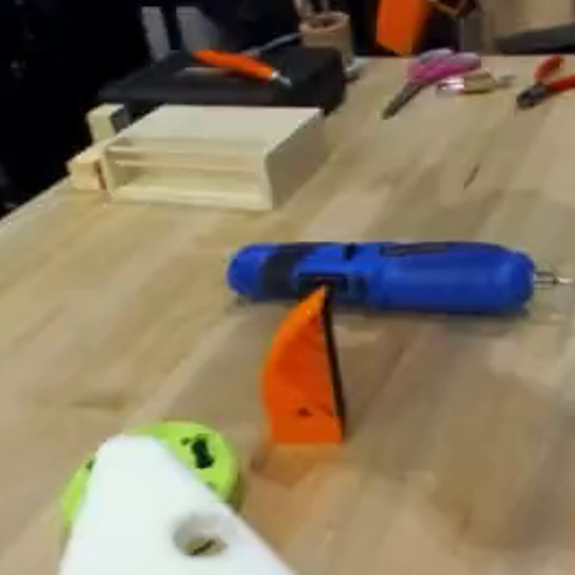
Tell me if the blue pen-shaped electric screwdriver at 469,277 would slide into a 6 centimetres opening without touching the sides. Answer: yep
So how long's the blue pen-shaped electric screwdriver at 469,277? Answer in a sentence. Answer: The physical length of the blue pen-shaped electric screwdriver at 469,277 comes to roughly 22.3 centimetres.
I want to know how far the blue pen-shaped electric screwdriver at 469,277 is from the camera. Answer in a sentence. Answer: The blue pen-shaped electric screwdriver at 469,277 has a depth from the camera of 48.2 centimetres.
